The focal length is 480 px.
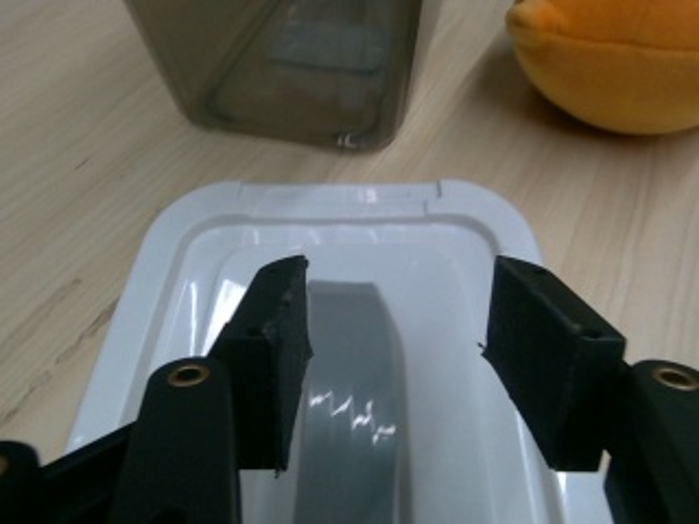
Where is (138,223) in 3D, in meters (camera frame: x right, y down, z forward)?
(-0.100, -0.018, 0.225)

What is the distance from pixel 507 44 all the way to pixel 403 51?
14.2cm

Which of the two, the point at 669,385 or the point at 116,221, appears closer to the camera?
the point at 669,385

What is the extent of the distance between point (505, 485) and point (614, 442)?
0.277ft

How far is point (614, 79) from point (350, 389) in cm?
18.4

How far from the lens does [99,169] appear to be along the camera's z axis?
0.814 feet

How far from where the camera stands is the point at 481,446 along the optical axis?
0.149 metres

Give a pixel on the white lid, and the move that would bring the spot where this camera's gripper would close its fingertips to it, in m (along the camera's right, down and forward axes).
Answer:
[333,215], offset (-0.019, -0.028, 0.099)

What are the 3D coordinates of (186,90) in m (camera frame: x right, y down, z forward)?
(-0.082, -0.087, 0.241)

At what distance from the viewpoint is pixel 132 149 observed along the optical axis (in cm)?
25.7

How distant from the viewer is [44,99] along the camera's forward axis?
285 millimetres

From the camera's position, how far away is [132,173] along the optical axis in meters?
0.245

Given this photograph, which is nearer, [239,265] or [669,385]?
[669,385]

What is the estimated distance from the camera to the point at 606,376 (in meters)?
0.071

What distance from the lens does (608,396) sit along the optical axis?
7.2 centimetres

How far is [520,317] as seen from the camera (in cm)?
8.8

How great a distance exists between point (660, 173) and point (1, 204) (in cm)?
33.0

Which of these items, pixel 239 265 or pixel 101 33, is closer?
pixel 239 265
